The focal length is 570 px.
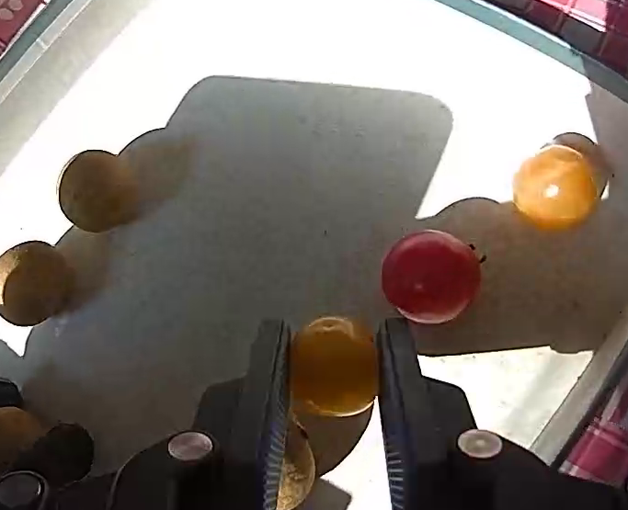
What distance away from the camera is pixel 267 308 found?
0.495ft

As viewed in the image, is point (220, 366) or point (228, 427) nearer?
point (228, 427)

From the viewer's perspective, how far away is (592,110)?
0.396ft

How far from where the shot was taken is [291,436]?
0.12m

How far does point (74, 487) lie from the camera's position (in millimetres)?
77

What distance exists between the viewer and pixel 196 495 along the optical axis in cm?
7.6

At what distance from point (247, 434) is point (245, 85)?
121mm

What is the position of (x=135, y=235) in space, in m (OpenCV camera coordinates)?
(-0.055, -0.005, 0.169)

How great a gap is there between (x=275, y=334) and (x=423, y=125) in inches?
2.96

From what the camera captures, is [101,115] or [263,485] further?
[101,115]

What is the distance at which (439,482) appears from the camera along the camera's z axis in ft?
0.25

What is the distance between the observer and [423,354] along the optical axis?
0.446 feet

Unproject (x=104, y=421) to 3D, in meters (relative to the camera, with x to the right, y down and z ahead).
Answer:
(-0.061, 0.050, 0.154)

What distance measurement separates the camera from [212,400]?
0.10m

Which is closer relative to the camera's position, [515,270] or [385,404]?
[385,404]

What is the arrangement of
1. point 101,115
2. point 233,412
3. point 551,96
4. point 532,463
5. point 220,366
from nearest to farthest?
point 532,463, point 233,412, point 551,96, point 220,366, point 101,115

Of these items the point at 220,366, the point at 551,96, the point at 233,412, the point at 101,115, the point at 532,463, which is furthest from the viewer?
the point at 101,115

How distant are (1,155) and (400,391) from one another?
177mm

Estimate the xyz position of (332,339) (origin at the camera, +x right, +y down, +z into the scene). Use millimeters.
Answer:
(4, 18, 122)

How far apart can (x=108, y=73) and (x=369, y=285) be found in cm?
12.9

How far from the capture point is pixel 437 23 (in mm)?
139

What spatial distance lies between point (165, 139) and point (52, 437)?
0.10 m

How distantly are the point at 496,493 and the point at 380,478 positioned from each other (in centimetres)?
6.4
